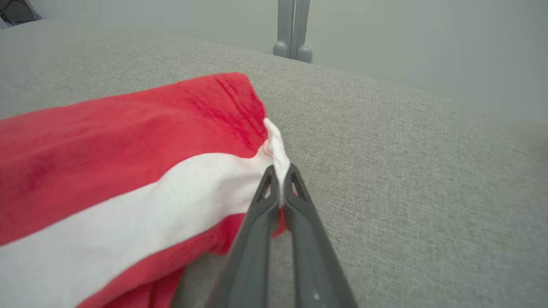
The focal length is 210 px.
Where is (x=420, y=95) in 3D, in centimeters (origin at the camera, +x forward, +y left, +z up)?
(22.5, -15.9, 6.2)

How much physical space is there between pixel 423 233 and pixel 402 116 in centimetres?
11.1

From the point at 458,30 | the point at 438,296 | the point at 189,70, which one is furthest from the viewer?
the point at 458,30

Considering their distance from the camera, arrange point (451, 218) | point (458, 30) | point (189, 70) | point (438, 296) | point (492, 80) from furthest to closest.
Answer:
point (492, 80) > point (458, 30) > point (189, 70) > point (451, 218) > point (438, 296)

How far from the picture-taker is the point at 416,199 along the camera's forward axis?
135 millimetres

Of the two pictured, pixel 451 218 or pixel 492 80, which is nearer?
pixel 451 218

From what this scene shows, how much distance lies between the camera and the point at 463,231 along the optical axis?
123 millimetres

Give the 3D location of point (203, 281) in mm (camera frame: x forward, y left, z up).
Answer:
(104, 35, -64)

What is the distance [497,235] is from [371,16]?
47.2cm

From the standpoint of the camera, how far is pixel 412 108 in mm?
205

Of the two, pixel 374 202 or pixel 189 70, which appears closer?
pixel 374 202

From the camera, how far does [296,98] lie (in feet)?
0.65

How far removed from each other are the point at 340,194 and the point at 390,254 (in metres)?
0.04

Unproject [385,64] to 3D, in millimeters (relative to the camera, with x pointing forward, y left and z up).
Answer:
(502, -270, 211)

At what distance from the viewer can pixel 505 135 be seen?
0.18 metres

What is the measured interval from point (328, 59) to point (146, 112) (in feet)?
1.66

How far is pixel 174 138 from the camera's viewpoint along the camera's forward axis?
13.2 cm

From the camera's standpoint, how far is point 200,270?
10.7 cm

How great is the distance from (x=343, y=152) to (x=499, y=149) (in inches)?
5.50

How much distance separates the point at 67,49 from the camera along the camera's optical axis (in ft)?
0.82

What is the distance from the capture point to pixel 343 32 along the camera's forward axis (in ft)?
1.59

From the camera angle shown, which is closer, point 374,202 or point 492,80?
point 374,202

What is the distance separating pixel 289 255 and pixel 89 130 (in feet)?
0.48
